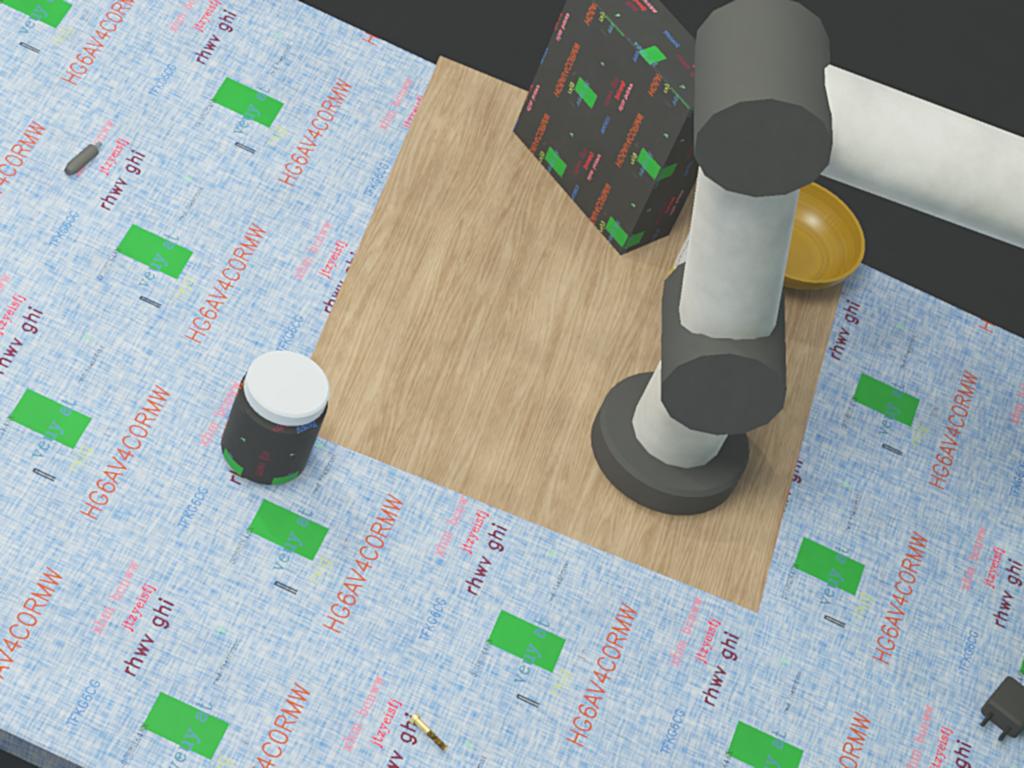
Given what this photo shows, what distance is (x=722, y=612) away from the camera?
249.6 centimetres

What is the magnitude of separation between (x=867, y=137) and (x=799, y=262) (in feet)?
1.796

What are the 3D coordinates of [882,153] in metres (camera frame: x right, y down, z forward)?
(0.282, -0.175, 2.246)

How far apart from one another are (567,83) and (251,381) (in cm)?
49.4

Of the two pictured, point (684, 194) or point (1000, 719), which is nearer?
point (1000, 719)

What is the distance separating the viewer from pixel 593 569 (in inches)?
97.85

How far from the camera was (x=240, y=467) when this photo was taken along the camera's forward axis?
2.426 m

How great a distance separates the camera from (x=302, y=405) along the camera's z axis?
2.380 m

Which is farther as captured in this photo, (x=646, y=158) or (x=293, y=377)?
(x=646, y=158)

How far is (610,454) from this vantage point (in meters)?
2.532

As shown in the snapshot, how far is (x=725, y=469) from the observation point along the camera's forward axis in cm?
255.1

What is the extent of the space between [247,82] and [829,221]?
1.858 ft

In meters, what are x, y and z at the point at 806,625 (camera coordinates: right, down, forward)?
(0.251, 0.206, 2.514)

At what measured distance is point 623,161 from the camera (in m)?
2.675

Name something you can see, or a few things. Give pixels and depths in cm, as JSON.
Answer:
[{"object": "charger", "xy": [1006, 708], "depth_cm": 249.0}, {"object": "box", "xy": [617, 116], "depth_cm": 266.0}]

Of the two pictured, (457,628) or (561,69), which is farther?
(561,69)

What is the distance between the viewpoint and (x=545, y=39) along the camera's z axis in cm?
380.4

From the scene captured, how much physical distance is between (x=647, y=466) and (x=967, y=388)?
38.5 cm
